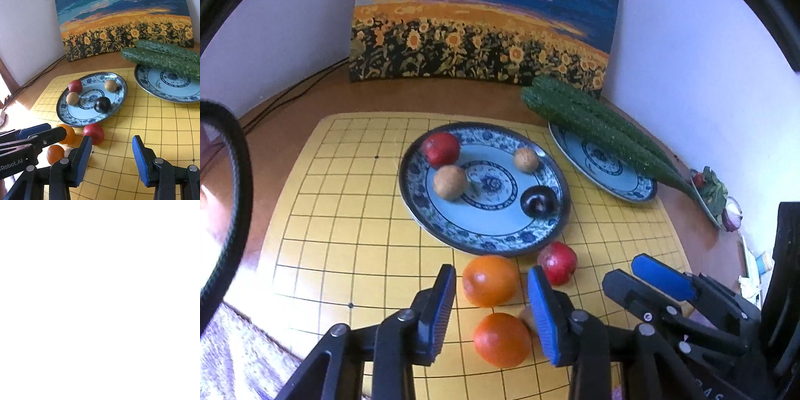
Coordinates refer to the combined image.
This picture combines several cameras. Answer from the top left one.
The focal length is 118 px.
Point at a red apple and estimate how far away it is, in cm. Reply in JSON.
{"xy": [93, 132], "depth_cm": 15.2}
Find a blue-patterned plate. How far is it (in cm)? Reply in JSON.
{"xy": [66, 118], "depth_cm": 20.5}
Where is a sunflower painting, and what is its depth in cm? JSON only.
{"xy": [124, 17], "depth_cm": 31.2}
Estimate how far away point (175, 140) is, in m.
0.143
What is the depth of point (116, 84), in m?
0.221
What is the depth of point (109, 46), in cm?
37.5
